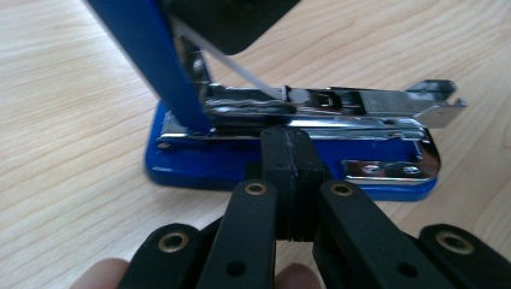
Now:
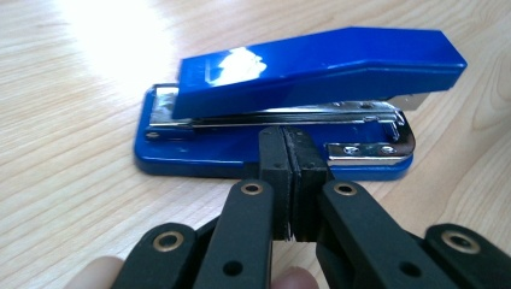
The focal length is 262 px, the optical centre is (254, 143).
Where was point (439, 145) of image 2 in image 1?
[465, 163]
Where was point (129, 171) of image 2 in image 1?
[139, 180]
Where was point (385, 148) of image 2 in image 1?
[407, 168]
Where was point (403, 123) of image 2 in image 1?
[428, 141]
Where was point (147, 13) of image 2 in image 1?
hidden
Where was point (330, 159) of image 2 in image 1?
[348, 178]
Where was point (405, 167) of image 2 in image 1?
[428, 189]
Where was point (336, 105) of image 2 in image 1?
[357, 120]
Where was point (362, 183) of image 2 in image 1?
[378, 201]
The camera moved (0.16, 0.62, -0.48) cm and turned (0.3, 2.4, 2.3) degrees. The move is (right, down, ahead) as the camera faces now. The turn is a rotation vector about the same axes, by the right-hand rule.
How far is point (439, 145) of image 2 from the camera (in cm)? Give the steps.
In image 1: (465, 163)
Lens distortion: small
Without the rotation = (465, 163) rotated by (-0.3, -2.4, -2.3) degrees = (448, 156)
Disparity in y = 156 - 145 = 11 px
Pixels from centre = 156 - 143 = 13 px
Depth = (focal length * move down - pixels from centre * move ahead) / disparity = (262 * 0.62 - 13 * (-0.48)) / 11 = (162.44 - (-6.24)) / 11 = 168.68 / 11 = 15.3 cm
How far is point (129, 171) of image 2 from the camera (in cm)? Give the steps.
In image 1: (139, 180)
Lens distortion: small
Without the rotation = (139, 180) rotated by (-0.3, -2.4, -2.3) degrees = (127, 187)
Disparity in y = 187 - 171 = 16 px
Pixels from centre = 187 - 143 = 44 px
Depth = (focal length * move down - pixels from centre * move ahead) / disparity = (262 * 0.62 - 44 * (-0.48)) / 16 = (162.44 - (-21.12)) / 16 = 183.56 / 16 = 11.5 cm
